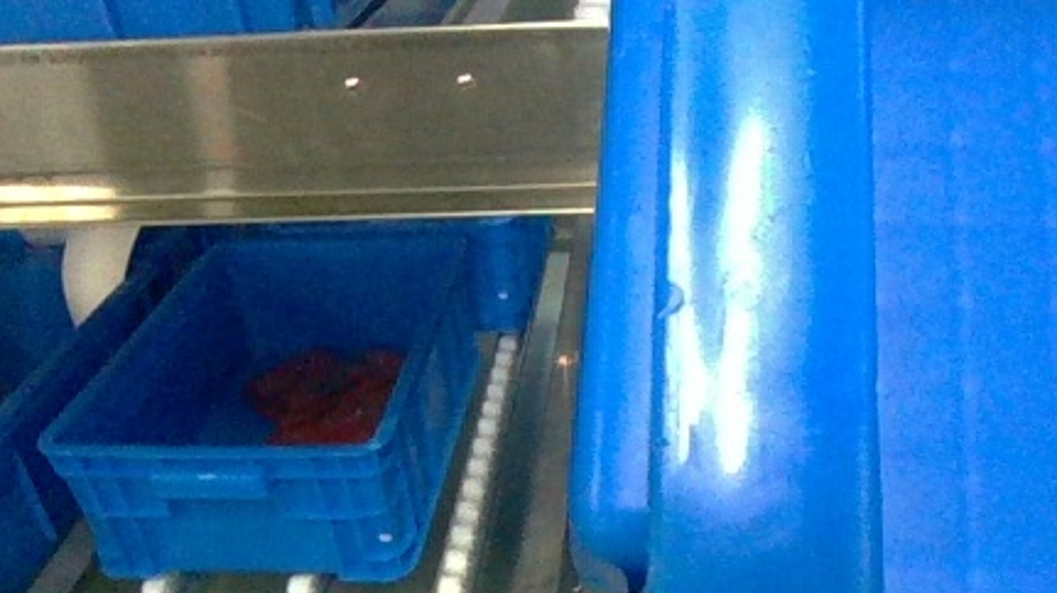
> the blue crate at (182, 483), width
40.2 cm
